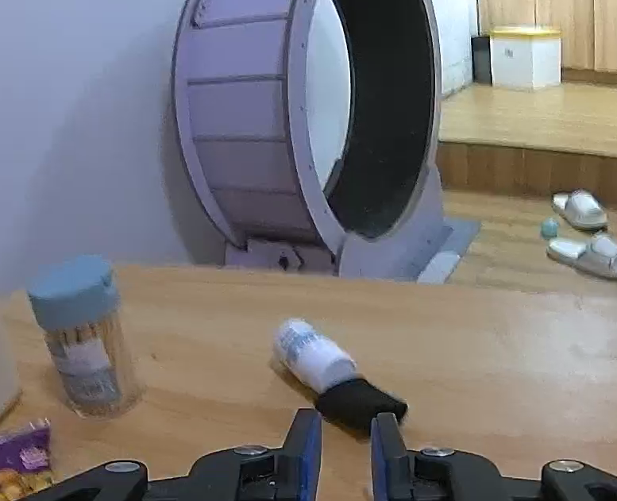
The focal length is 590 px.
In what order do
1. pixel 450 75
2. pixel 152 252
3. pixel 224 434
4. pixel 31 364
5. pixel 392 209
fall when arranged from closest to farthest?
pixel 224 434 < pixel 31 364 < pixel 152 252 < pixel 392 209 < pixel 450 75

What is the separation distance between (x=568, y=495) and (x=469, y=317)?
29.0 cm

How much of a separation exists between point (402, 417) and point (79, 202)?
99.6 cm

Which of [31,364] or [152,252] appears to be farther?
[152,252]

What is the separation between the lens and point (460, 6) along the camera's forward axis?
2.961m

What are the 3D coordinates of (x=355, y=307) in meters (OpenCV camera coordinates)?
(0.031, 0.038, 0.390)

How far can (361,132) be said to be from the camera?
177.4 centimetres

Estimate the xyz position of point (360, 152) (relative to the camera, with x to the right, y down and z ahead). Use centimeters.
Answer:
(15.3, -29.3, 175.6)

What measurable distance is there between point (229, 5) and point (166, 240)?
0.556m

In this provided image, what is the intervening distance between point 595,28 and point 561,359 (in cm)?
328.7

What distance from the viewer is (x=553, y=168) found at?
6.337 ft

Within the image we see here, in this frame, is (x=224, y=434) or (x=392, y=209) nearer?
(x=224, y=434)

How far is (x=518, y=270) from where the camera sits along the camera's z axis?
1.491 meters

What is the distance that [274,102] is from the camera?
1.047m

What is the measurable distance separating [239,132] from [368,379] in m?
0.861

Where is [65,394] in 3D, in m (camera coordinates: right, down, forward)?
(-0.152, 0.087, 0.339)

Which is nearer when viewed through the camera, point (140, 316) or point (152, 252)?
point (140, 316)

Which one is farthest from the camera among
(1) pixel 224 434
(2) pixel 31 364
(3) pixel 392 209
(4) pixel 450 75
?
(4) pixel 450 75

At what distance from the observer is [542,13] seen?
307.1 cm

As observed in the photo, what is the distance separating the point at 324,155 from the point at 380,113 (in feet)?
0.692

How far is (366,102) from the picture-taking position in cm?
176.4

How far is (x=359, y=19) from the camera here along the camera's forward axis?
1628 mm

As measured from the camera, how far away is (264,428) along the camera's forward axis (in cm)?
29.3
